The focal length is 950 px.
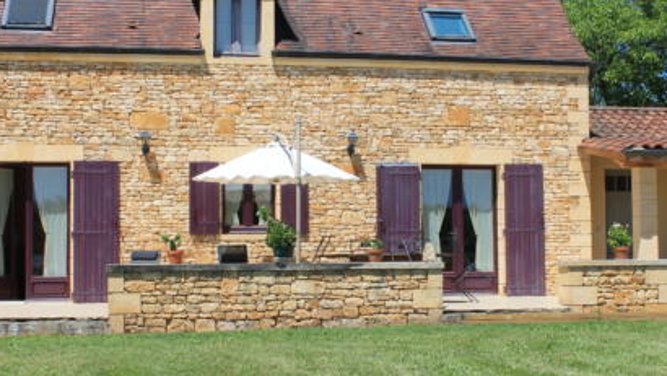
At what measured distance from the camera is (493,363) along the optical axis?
9.36 meters

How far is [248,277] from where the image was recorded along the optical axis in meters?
12.1

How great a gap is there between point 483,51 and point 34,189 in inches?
303

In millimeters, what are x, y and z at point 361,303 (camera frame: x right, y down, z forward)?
(371, 1500, 12318)

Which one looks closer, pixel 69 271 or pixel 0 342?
pixel 0 342

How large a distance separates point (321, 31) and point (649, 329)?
24.9 feet

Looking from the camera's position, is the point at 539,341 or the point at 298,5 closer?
the point at 539,341

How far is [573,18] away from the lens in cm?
2865

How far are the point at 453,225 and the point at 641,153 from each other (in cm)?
328

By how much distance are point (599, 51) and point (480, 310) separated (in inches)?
687

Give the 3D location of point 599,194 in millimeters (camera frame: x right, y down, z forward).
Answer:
(4724, 115, 16710)

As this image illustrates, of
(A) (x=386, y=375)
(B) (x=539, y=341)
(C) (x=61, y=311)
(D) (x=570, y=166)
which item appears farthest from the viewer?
(D) (x=570, y=166)

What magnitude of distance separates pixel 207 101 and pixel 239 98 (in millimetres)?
523

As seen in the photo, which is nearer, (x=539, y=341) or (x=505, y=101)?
(x=539, y=341)

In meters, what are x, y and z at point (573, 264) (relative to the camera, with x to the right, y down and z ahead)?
(3.25, 1.04, 12.76)

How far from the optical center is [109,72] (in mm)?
15265

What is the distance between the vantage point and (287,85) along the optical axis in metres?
15.6

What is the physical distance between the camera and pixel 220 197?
1518cm

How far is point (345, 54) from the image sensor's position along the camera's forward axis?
51.1ft

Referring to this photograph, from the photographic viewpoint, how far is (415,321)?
40.6 ft

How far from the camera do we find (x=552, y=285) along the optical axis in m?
15.7

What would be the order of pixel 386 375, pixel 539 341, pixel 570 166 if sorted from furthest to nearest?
pixel 570 166 → pixel 539 341 → pixel 386 375

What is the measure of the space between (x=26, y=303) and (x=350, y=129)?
5.73m
